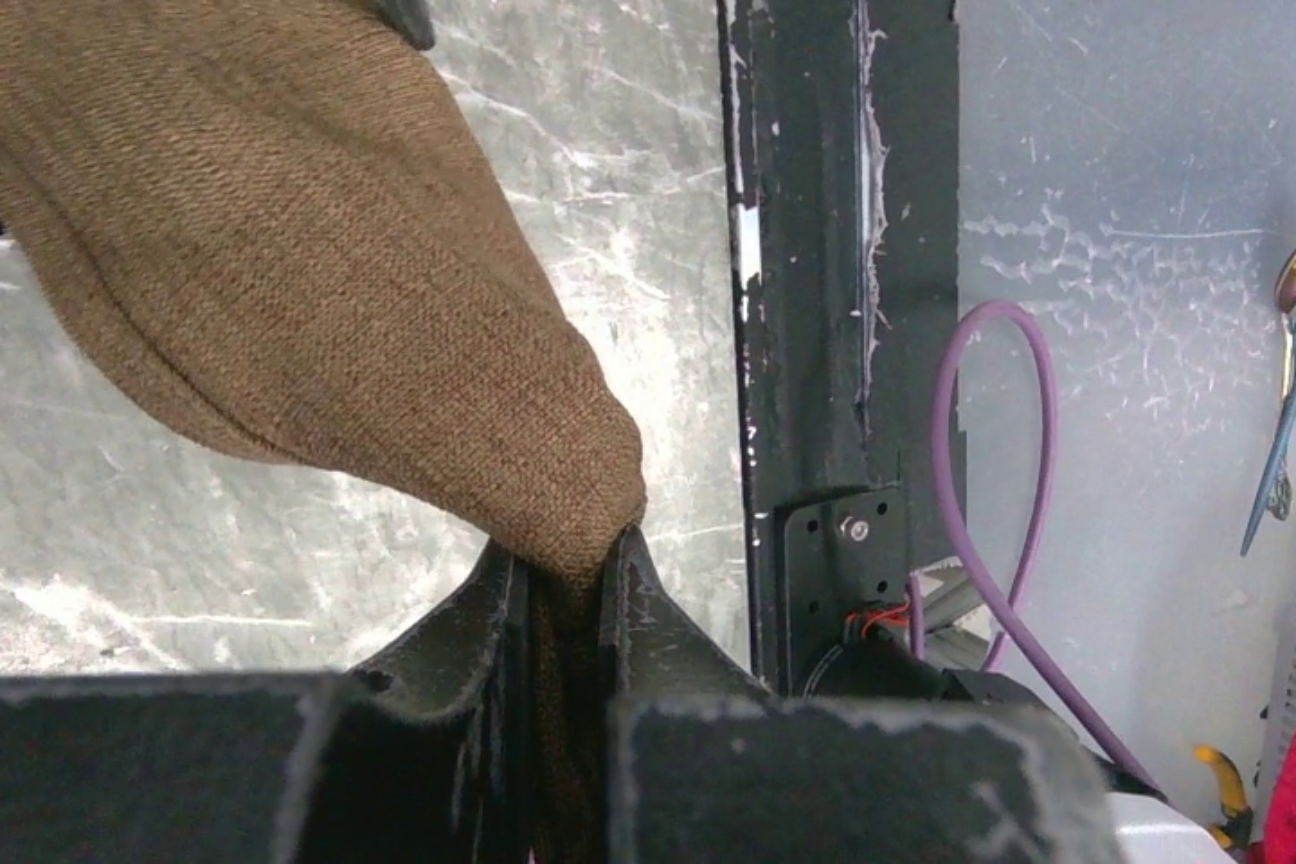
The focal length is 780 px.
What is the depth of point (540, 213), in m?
0.291
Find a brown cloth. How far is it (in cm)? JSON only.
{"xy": [222, 153], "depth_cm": 11.8}
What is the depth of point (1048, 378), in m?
0.396
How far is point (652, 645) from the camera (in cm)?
8.4
